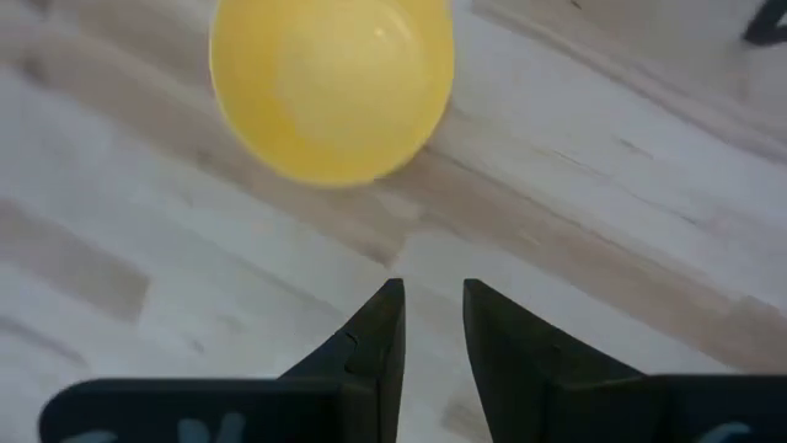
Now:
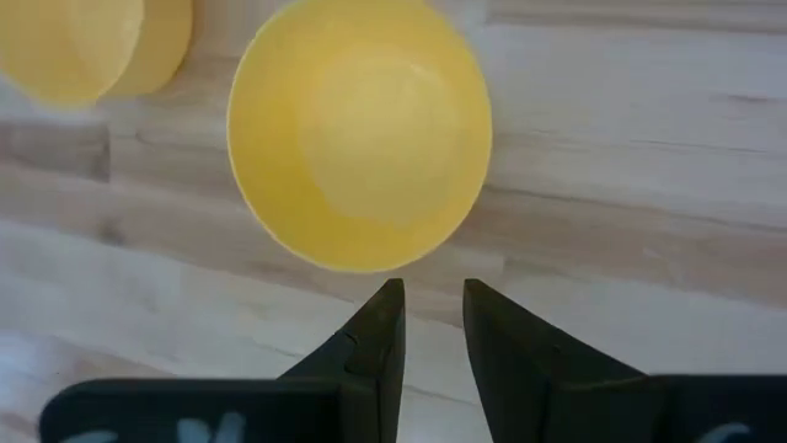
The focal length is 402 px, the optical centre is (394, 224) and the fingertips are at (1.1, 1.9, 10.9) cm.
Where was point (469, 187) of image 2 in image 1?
[414, 136]
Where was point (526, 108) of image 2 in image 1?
[475, 91]
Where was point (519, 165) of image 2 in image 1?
[454, 135]
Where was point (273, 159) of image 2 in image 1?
[251, 61]
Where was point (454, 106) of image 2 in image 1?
[421, 67]
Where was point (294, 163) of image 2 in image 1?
[268, 71]
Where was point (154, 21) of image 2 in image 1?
out of view
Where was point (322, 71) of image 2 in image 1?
out of view
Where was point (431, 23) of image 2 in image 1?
out of view
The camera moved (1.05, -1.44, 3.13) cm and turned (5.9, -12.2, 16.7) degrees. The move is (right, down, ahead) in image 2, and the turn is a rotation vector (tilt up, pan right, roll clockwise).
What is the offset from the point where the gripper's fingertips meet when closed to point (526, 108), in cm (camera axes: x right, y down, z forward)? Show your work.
In image 1: (475, 91)
Lens distortion: small
Corrected for the turn = (475, 91) rotated by (-5.9, 12.2, -16.7) degrees = (526, 99)
Shift in y = 99 - 108 = -9 px, too small to triangulate
Estimated depth ~ 19.1 cm
Right of the camera = (x - centre x) * depth / focal length = (526 - 394) * 19.1 / 402 = 6.3 cm
Down from the camera = (y - centre y) * depth / focal length = (108 - 224) * 19.1 / 402 = -5.5 cm
Offset = (right, down, depth) - fingertips = (6.3, -5.5, 19.1) - (1.1, 1.9, 10.9) = (5.2, -7.4, 8.2) cm
Would closing now pinch that exact spot? no
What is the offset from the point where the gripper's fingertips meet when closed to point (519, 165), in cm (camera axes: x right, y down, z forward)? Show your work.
In image 1: (454, 135)
Lens distortion: small
Corrected for the turn = (454, 135) rotated by (-5.9, 12.2, -16.7) degrees = (519, 147)
Shift in y = 147 - 165 = -18 px
Pixels from centre = 147 - 224 = -77 px
Depth = (focal length * move down - pixels from centre * move ahead) / shift = (402 * (-1.44) - (-77) * 3.13) / (-18) = (-578.88 - (-241.01)) / (-18) = -337.87 / (-18) = 18.8 cm
Right of the camera = (x - centre x) * depth / focal length = (519 - 394) * 18.8 / 402 = 5.8 cm
Down from the camera = (y - centre y) * depth / focal length = (165 - 224) * 18.8 / 402 = -2.8 cm
Offset = (right, down, depth) - fingertips = (5.8, -2.8, 18.8) - (1.1, 1.9, 10.9) = (4.7, -4.7, 7.9) cm
Would closing now pinch that exact spot? no
